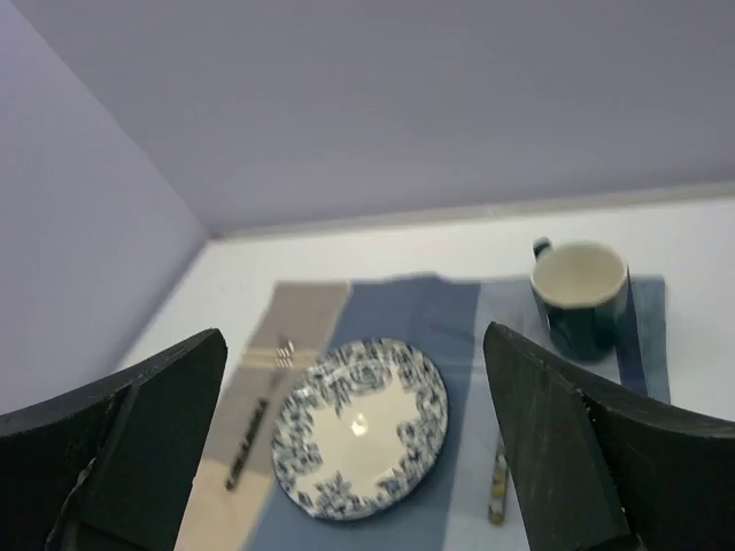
tool tip to the plate seen at x=361, y=425 - 0.40 m
fingertips → the green mug seen at x=580, y=280 - 0.35 m
